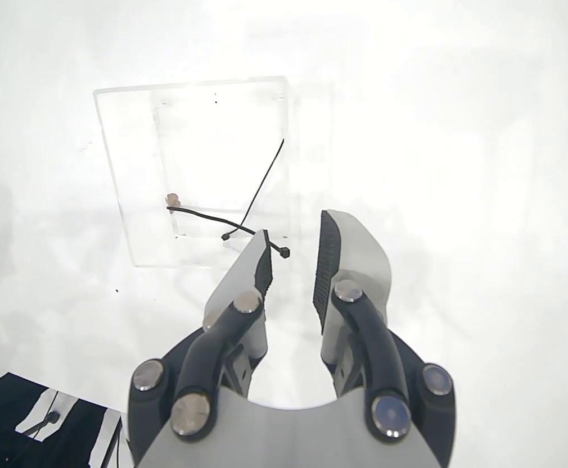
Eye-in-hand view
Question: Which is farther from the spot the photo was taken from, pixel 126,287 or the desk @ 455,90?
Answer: Pixel 126,287.

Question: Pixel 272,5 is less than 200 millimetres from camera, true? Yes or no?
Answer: Yes.

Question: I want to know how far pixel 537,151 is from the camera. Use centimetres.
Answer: 14.1 centimetres.

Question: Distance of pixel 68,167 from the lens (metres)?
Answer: 0.189 metres.

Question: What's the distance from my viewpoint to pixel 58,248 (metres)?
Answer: 0.214 metres.

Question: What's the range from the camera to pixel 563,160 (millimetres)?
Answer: 140 millimetres.

